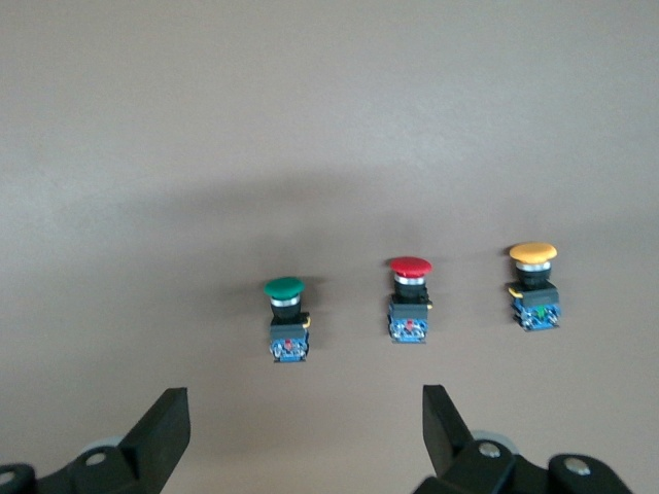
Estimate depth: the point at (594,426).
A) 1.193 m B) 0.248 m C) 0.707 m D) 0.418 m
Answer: D) 0.418 m
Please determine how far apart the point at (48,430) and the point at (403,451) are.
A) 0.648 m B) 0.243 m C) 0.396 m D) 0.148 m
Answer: C) 0.396 m
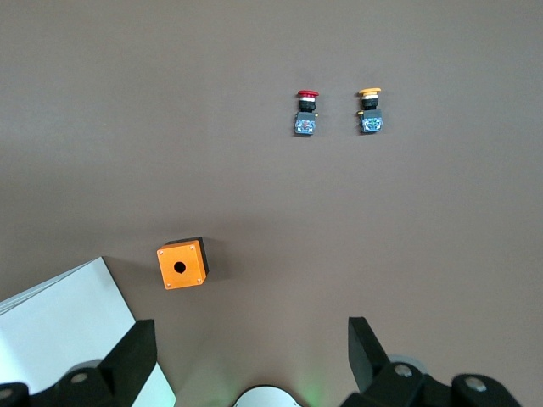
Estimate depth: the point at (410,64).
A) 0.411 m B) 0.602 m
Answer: B) 0.602 m
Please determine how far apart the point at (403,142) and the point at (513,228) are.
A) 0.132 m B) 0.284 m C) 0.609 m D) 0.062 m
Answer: B) 0.284 m
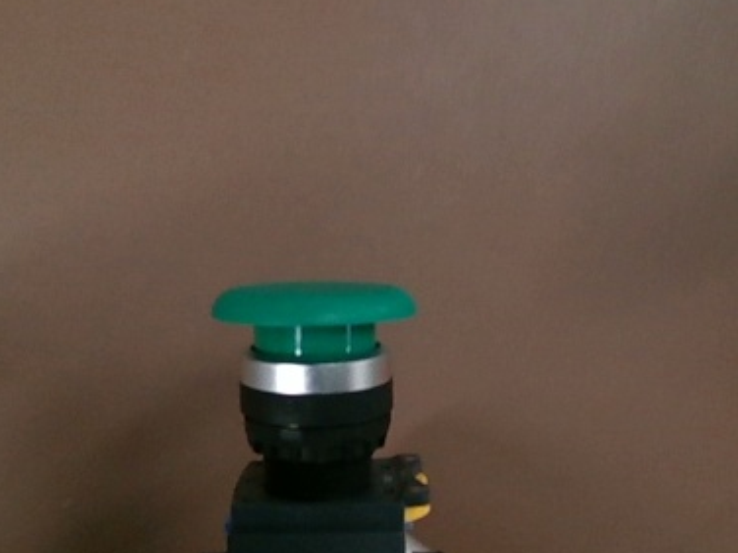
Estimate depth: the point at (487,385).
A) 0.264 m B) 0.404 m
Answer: B) 0.404 m
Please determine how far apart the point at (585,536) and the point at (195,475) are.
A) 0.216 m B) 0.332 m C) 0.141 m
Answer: A) 0.216 m
